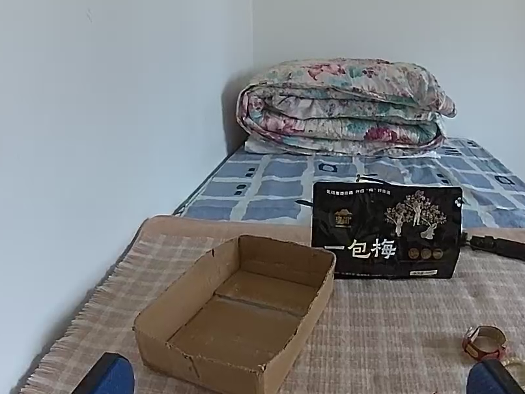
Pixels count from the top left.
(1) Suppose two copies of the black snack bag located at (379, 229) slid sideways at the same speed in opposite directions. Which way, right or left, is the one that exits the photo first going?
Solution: right
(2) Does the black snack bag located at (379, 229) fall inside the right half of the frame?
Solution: yes
